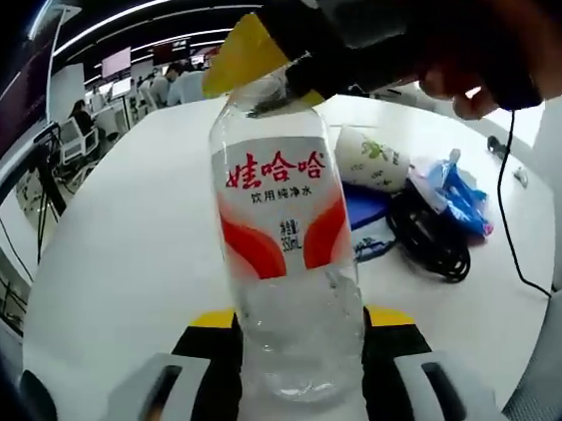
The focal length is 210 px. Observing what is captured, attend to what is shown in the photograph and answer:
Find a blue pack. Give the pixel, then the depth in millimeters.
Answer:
[365,210], 201 millimeters

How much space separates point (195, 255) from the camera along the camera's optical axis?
171 mm

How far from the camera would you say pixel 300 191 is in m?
0.081

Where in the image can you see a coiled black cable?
(433, 237)

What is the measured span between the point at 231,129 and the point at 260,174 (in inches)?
1.02

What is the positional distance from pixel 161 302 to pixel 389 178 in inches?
9.48

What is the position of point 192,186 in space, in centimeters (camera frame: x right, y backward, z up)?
(-11.6, -25.7, 3.2)

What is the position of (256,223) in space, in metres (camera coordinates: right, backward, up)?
(-0.009, -0.080, -0.005)

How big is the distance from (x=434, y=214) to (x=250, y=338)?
198 millimetres

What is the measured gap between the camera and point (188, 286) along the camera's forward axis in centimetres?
14.6

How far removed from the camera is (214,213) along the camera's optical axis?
215mm

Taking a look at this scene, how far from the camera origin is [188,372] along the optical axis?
0.052m

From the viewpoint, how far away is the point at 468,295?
127 mm

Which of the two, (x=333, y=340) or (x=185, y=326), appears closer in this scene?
(x=333, y=340)

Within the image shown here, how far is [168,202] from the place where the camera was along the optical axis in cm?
23.2

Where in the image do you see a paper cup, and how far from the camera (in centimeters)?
(373, 159), 19.0 centimeters

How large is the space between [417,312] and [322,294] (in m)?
0.110

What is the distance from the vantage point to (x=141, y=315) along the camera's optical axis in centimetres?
12.1

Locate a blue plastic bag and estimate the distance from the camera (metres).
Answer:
[457,184], 0.191 metres

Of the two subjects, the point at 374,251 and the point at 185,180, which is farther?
the point at 185,180

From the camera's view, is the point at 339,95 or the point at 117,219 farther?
the point at 339,95

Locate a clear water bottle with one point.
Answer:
(288, 243)

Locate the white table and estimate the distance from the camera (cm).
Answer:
(134, 224), 19.9 cm
